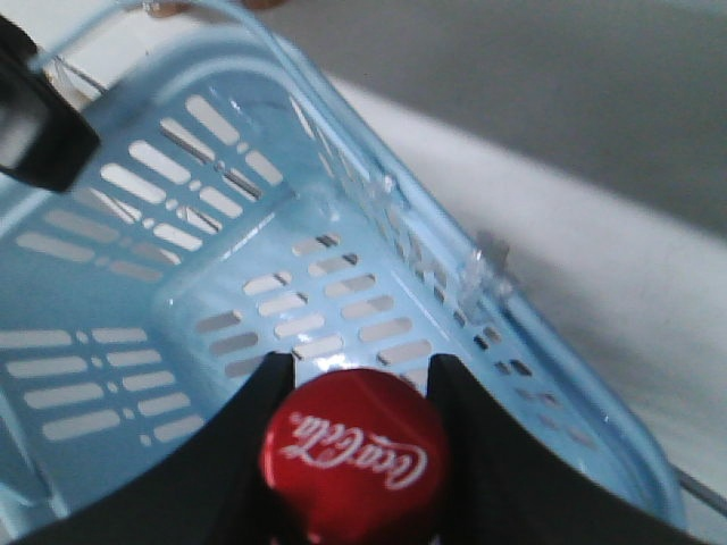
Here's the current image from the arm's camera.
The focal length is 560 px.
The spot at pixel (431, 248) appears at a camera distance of 20 cm.
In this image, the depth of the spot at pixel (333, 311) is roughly 38 cm.
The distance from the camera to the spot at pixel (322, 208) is 40 cm.
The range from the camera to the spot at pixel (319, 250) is 39 cm.
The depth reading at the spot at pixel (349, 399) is 8 cm.
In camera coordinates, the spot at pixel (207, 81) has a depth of 27 cm.
